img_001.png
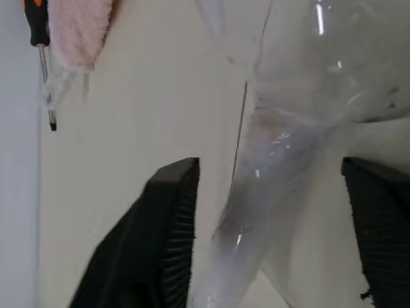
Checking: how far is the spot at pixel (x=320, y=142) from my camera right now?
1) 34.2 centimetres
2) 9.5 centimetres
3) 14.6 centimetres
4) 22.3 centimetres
2
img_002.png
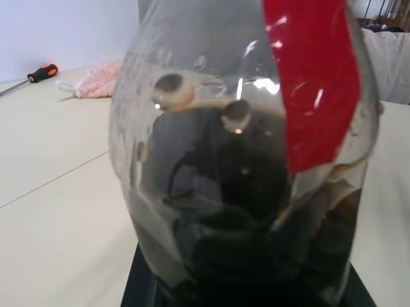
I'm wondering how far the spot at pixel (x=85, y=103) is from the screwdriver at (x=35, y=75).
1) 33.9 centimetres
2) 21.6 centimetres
2
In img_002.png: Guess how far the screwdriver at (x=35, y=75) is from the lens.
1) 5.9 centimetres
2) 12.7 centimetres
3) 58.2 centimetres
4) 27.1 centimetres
3
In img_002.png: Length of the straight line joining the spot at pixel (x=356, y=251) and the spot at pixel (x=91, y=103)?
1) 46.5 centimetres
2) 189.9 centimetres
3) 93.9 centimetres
1
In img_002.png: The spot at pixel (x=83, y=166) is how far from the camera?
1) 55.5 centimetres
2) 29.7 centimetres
2
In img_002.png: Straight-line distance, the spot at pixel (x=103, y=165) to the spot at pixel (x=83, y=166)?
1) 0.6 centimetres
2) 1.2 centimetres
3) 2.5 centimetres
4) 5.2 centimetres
3
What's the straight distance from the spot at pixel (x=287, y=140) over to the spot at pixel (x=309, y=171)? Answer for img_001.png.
1.4 centimetres
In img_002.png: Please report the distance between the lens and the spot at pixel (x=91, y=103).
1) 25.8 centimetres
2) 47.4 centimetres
2
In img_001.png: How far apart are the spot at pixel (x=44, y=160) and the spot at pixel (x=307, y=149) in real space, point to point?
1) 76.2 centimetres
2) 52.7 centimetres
2
